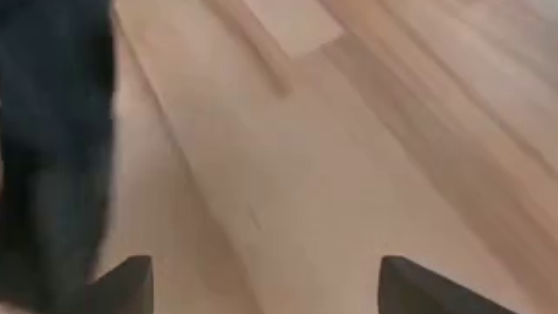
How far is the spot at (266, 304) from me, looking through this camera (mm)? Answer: Around 285 millimetres
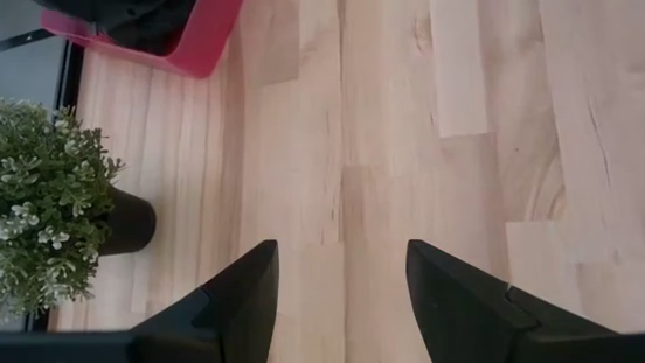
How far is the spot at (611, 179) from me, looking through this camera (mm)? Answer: Around 301 millimetres
